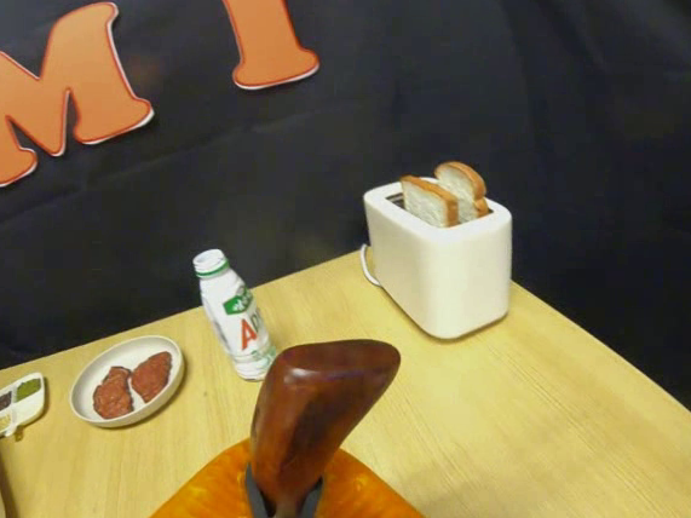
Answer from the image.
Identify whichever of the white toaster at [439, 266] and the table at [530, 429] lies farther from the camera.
I'd go with the white toaster.

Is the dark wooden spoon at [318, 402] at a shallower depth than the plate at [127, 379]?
yes

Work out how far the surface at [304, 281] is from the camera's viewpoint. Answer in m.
The camera is 0.673 metres from the surface at [304, 281].

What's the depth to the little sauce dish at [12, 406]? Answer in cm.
About 44.2 centimetres from the camera.

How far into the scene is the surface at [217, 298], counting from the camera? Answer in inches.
The camera is 15.9 inches from the surface at [217, 298].

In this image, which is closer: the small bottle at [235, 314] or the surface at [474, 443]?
The surface at [474, 443] is closer to the camera.

